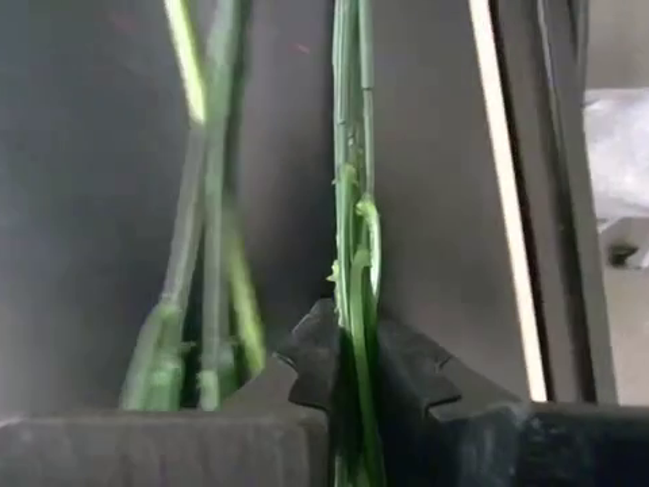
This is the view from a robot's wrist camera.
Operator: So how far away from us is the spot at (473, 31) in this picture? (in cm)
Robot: 12 cm
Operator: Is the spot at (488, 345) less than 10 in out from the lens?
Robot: yes
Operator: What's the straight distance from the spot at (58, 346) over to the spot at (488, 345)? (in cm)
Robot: 13 cm
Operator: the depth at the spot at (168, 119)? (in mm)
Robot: 120 mm
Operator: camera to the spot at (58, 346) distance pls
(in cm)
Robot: 13 cm
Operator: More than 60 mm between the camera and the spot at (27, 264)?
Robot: yes
